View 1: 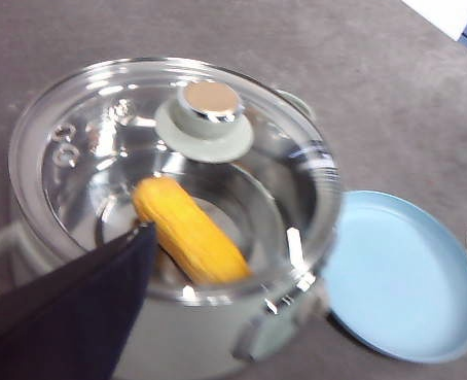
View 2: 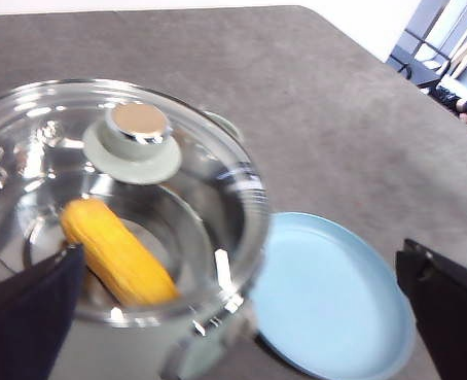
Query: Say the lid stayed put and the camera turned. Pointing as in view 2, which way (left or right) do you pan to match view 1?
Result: left
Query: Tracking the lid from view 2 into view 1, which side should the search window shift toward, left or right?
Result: right
